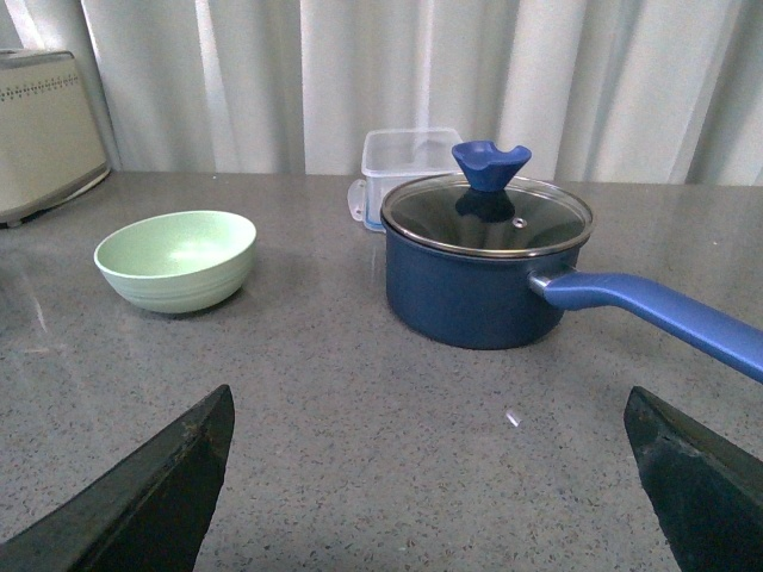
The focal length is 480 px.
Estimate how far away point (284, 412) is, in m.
0.318
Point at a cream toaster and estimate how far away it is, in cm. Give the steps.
Location: (51, 148)
Endpoints: (54, 51), (54, 205)
Size in pixels = 205 - 51 = 154 px
Physical size: about 21.0 cm
Distance from the camera = focal length * physical size / size in pixels = 480 * 21.0 / 154 = 65.5 cm
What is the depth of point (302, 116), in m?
0.736
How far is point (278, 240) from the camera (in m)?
0.553
